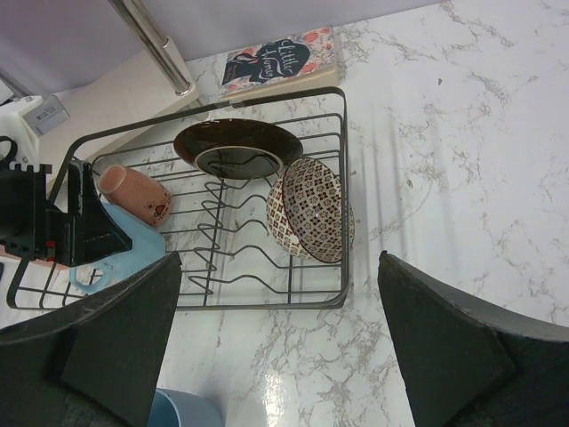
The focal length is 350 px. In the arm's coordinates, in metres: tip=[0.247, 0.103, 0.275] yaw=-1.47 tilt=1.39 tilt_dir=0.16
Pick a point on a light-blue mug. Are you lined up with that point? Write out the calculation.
Light-blue mug: pixel (148, 245)
Spot straight below the gripper: (360, 349)
Error right in the picture ~ -0.248 m
Error up in the picture ~ 0.133 m
Picture right, in the arm's axes = (cos(yaw), sin(yaw)) = (cos(-1.47), sin(-1.47)) = (0.101, -0.995)
Picture up, in the arm's axes = (-sin(yaw), cos(yaw)) = (0.995, 0.101)
Move = error right * picture right + error up * picture up = -0.248 * (0.101, -0.995) + 0.133 * (0.995, 0.101) = (0.107, 0.260) m
Goal = tip + move = (0.247, 0.103) + (0.107, 0.260) = (0.354, 0.363) m
Distance to move = sqrt(0.107**2 + 0.260**2) = 0.281 m
Lined up (within 0.02 m)? 0.281 >= 0.02, so no
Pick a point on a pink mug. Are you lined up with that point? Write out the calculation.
Pink mug: pixel (131, 190)
Spot straight below the gripper: (360, 349)
Error right in the picture ~ -0.258 m
Error up in the picture ~ 0.194 m
Picture right, in the arm's axes = (cos(yaw), sin(yaw)) = (cos(-1.47), sin(-1.47)) = (0.101, -0.995)
Picture up, in the arm's axes = (-sin(yaw), cos(yaw)) = (0.995, 0.101)
Move = error right * picture right + error up * picture up = -0.258 * (0.101, -0.995) + 0.194 * (0.995, 0.101) = (0.167, 0.276) m
Goal = tip + move = (0.247, 0.103) + (0.167, 0.276) = (0.414, 0.379) m
Distance to move = sqrt(0.167**2 + 0.276**2) = 0.323 m
Lined up (within 0.02 m)? 0.323 >= 0.02, so no
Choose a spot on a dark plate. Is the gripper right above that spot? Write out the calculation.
Dark plate: pixel (234, 149)
Spot straight below the gripper: (360, 349)
Error right in the picture ~ -0.102 m
Error up in the picture ~ 0.203 m
Picture right, in the arm's axes = (cos(yaw), sin(yaw)) = (cos(-1.47), sin(-1.47)) = (0.101, -0.995)
Picture up, in the arm's axes = (-sin(yaw), cos(yaw)) = (0.995, 0.101)
Move = error right * picture right + error up * picture up = -0.102 * (0.101, -0.995) + 0.203 * (0.995, 0.101) = (0.192, 0.122) m
Goal = tip + move = (0.247, 0.103) + (0.192, 0.122) = (0.439, 0.225) m
Distance to move = sqrt(0.192**2 + 0.122**2) = 0.227 m
Lined up (within 0.02 m)? 0.227 >= 0.02, so no
